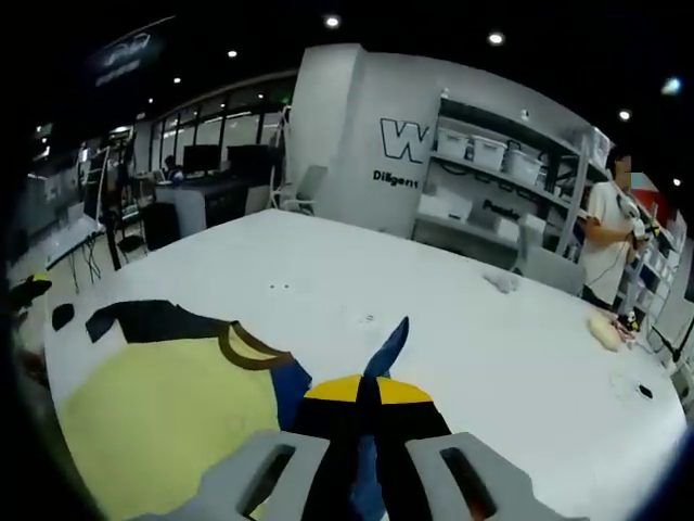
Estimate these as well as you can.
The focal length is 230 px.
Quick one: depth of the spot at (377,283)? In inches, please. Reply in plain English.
23 in from the camera.
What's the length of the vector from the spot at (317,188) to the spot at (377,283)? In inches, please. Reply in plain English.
Around 68 in.
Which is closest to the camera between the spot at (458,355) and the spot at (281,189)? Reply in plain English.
The spot at (458,355) is in front.
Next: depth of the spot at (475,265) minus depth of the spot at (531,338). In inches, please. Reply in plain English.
It's 15 in deeper.
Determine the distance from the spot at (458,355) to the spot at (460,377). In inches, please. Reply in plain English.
2 in or so.
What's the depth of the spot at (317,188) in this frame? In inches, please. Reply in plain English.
I'd say 81 in.
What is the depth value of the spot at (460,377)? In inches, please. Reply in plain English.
That's 13 in.
